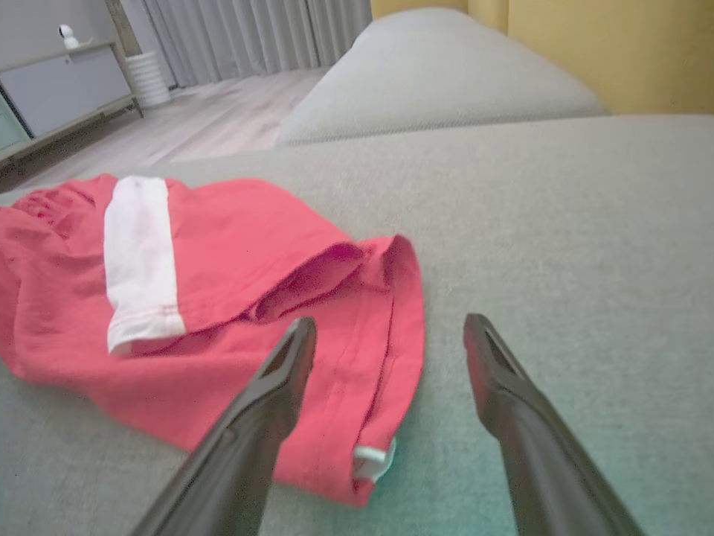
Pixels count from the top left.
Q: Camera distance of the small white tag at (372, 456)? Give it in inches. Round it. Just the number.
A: 5
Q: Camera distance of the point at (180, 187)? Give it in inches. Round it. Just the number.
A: 11
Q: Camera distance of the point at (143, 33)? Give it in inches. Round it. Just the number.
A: 133
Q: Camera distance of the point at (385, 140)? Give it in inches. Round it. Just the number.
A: 15
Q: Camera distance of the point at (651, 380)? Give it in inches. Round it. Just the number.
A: 5
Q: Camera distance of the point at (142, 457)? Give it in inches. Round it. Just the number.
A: 6
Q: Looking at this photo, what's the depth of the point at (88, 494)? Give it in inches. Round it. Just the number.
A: 6
